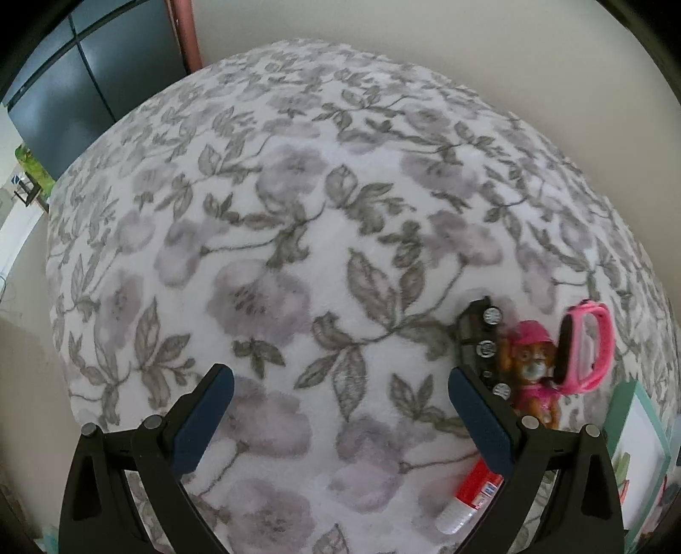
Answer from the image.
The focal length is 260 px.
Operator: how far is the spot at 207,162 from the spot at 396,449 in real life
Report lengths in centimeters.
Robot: Roughly 29.9 cm in a straight line.
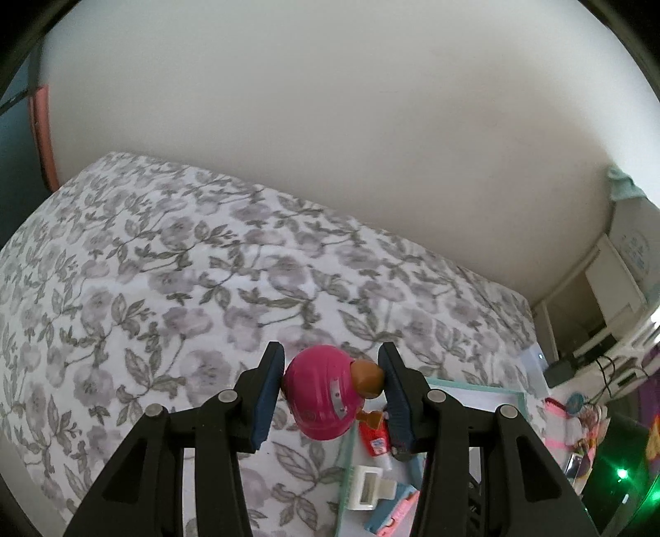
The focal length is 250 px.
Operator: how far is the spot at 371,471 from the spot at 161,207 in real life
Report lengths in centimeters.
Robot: Roughly 53.3 cm in a straight line.
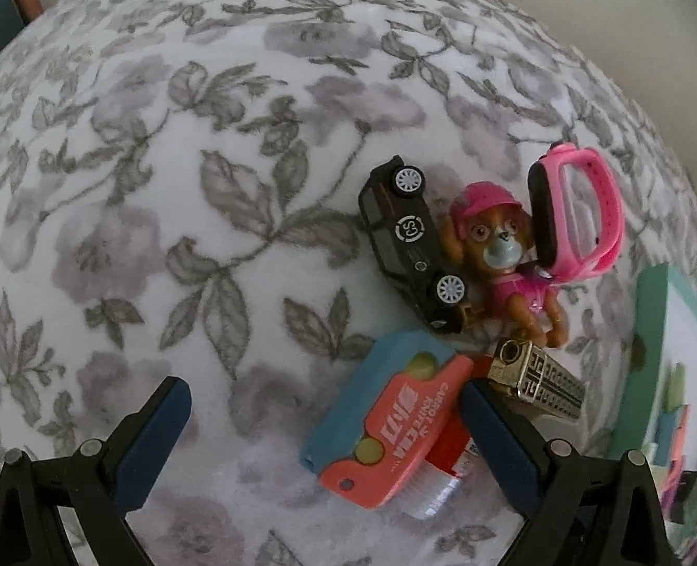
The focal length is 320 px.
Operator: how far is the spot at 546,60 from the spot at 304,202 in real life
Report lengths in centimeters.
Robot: Roughly 29.7 cm in a straight line.
